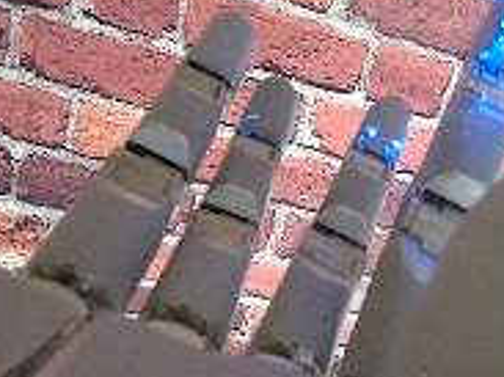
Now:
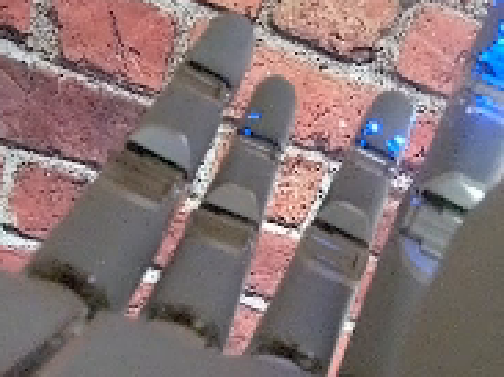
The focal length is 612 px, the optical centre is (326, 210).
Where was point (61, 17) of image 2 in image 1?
out of view
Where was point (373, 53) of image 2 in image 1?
out of view
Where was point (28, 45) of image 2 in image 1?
out of view
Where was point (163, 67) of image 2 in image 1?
out of view
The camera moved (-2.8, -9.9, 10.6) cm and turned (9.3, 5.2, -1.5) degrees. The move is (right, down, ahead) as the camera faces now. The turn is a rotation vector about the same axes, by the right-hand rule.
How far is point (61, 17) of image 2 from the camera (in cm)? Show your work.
In image 1: out of view, so can't triangulate
Depth by eye: about 43.1 cm
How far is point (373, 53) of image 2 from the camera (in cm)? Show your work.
In image 1: out of view, so can't triangulate
Depth by eye: about 47.4 cm
